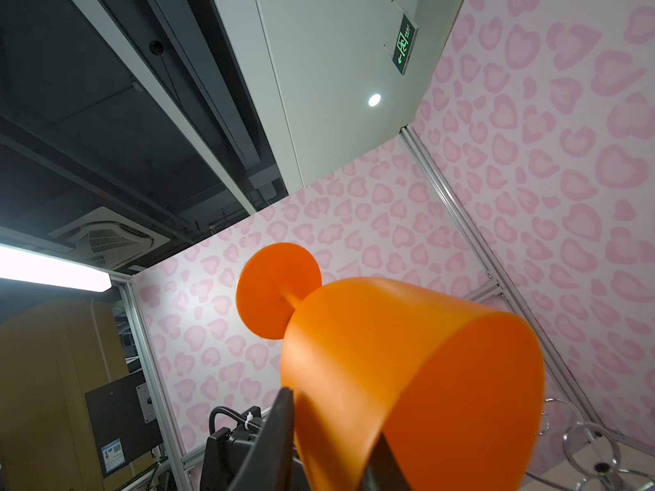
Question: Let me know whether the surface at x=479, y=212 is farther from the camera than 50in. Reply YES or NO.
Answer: NO

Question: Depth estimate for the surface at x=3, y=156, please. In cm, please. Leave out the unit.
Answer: 187.2

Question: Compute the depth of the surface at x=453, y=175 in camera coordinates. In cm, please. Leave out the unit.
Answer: 85.1

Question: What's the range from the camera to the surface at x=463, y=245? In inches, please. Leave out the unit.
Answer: 34.4

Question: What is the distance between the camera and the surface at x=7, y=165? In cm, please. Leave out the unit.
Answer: 193.0

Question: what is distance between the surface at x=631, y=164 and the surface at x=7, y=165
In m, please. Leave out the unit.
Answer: 3.205

